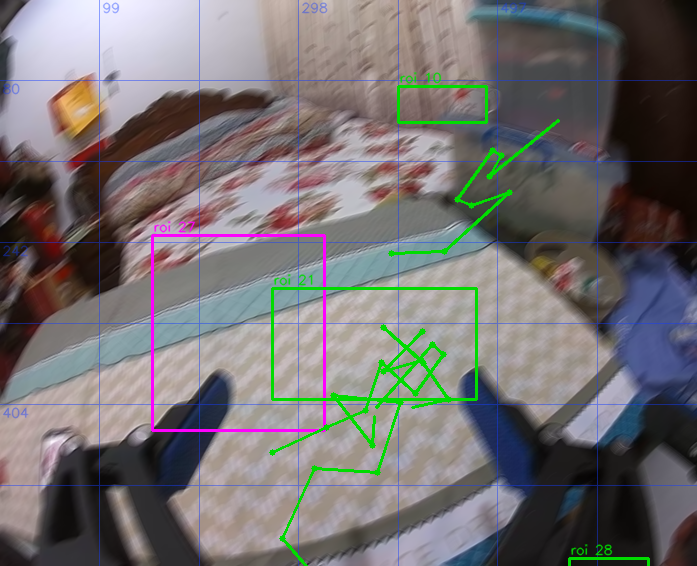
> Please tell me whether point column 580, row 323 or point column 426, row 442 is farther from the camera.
point column 580, row 323
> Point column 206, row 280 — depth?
45.6 cm
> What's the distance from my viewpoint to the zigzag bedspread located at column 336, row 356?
30.8 cm
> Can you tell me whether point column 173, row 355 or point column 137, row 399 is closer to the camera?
point column 137, row 399
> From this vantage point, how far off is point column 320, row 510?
18.1 cm
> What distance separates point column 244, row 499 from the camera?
18.7 cm
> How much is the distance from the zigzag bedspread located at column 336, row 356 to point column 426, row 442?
13.4 cm
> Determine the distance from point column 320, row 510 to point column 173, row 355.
26.7 cm
